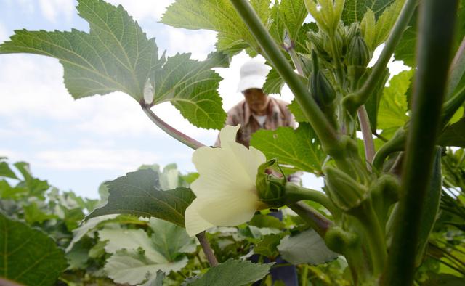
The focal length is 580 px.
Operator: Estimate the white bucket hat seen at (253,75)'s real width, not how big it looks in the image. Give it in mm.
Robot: roughly 253 mm
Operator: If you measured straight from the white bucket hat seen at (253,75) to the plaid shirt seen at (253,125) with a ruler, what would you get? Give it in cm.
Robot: roughly 35.3 cm
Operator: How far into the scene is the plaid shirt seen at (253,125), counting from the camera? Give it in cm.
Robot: roughly 379.8 cm
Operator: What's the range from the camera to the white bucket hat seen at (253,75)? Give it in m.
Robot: roughly 3.897 m
